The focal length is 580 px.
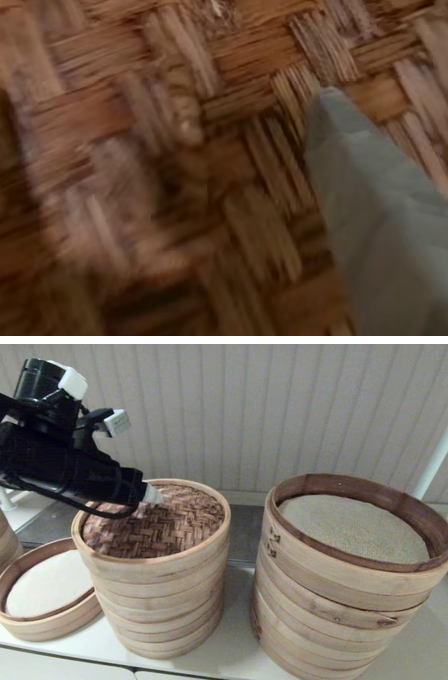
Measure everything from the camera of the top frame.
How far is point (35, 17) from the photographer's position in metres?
0.141

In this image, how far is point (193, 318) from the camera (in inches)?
5.64

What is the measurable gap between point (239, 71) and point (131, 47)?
29mm

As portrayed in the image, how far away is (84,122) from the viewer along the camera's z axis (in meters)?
0.139

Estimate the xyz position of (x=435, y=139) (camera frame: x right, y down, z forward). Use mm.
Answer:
(58, -9, 178)

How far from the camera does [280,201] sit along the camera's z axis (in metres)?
0.154

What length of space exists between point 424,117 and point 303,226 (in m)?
0.051

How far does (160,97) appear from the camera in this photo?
147mm

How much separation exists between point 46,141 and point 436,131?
4.33 inches

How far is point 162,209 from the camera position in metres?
0.143

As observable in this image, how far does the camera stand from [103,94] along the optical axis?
5.59 inches

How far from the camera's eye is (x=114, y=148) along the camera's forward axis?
14.1 centimetres

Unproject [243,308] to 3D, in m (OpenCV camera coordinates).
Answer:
(0.004, 0.034, 0.148)

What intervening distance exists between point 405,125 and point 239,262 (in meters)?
0.064

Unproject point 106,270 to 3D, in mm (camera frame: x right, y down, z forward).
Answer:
(-28, 25, 137)

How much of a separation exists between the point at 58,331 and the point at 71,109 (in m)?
0.054

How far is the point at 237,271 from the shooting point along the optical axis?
14.8cm
